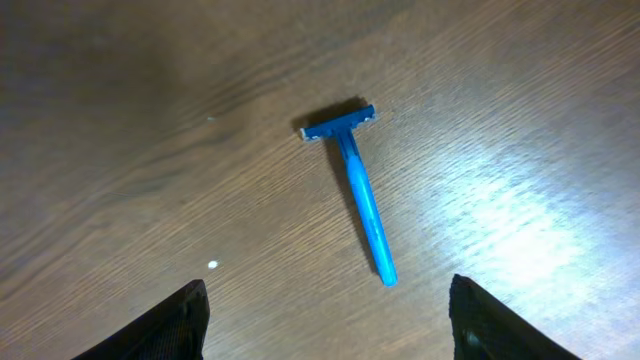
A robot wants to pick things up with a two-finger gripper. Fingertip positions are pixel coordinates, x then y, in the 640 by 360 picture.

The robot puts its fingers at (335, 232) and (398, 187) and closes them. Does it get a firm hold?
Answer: Yes

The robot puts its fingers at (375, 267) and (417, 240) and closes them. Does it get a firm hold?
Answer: No

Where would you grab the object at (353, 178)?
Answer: [[338, 215], [392, 188]]

